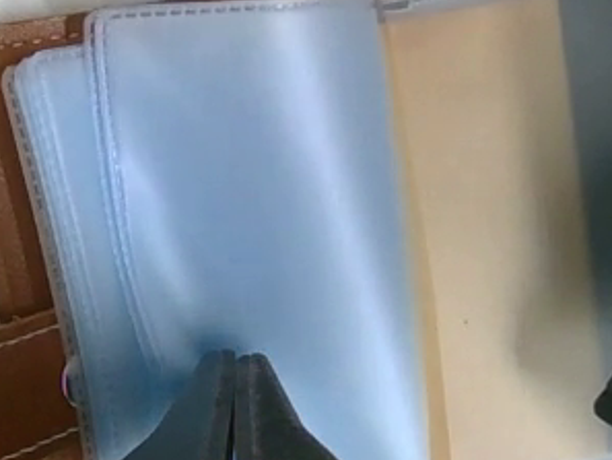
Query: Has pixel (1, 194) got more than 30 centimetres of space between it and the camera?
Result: no
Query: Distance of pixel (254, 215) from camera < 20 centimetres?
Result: yes
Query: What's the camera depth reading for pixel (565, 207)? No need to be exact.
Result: 18 centimetres
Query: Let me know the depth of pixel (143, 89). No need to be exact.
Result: 13 centimetres
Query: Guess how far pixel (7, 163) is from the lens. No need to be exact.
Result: 13 centimetres
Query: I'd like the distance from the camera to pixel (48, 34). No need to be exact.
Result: 13 centimetres
